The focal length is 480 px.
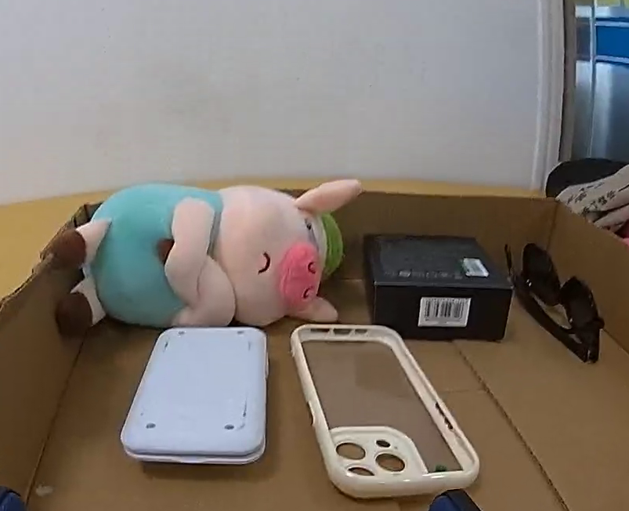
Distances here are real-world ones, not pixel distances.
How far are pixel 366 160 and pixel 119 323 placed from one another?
2.274 feet

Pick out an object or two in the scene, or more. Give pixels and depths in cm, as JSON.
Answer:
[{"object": "cardboard tray", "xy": [619, 313], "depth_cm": 35.1}, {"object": "pig plush", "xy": [204, 262], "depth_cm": 29.3}, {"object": "black box", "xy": [435, 286], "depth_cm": 31.8}, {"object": "cream phone case", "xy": [380, 411], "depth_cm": 25.0}]

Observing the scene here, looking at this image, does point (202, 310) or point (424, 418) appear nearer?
point (424, 418)

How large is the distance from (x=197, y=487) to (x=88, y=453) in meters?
0.06

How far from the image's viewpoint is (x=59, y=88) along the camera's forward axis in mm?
735

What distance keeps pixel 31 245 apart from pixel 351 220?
400mm

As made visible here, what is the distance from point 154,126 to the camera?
0.81 metres

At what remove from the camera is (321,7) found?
0.80 metres

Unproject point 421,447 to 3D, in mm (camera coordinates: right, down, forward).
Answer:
(57, 94, 225)

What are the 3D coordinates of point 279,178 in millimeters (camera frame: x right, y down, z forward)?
(-62, -144, 887)

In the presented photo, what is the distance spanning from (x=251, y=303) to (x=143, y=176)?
23.99 inches

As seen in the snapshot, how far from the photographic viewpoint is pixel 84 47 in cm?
72.3

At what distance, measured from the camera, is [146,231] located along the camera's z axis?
28.8cm

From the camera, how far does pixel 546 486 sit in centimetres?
20.1

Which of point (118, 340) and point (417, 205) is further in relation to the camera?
point (417, 205)

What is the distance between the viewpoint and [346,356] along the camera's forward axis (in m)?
0.30

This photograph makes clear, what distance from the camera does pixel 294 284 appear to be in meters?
0.31

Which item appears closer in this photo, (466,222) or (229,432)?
(229,432)
